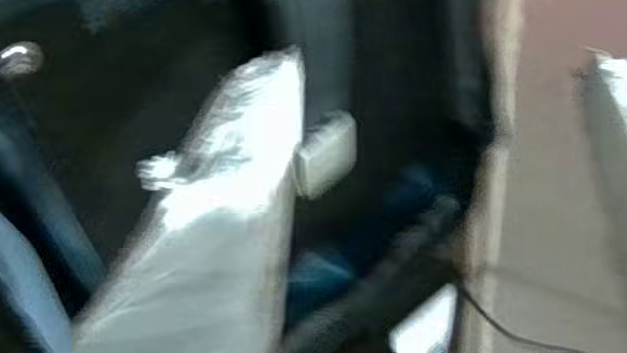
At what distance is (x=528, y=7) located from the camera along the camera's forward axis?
447mm

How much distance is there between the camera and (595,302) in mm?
522

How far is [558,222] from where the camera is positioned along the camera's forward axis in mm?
513

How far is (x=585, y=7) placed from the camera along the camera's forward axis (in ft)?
1.369

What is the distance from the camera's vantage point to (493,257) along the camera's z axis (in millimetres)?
583

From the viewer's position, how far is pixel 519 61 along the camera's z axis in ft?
1.549

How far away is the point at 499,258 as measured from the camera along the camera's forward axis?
57.6cm

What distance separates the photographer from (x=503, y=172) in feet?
1.766

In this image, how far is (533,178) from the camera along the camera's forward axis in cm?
51.1
